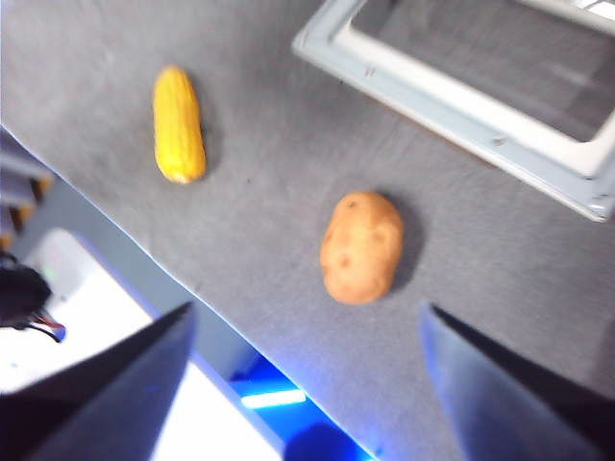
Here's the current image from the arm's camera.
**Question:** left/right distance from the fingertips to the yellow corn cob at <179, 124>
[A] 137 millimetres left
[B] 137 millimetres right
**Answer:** A

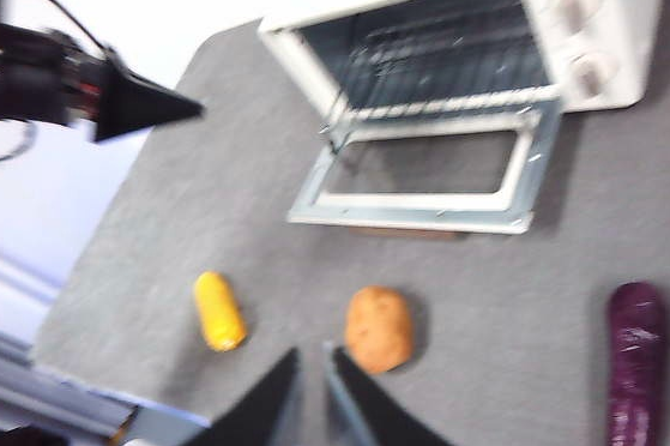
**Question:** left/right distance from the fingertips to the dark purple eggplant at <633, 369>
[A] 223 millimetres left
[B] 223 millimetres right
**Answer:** B

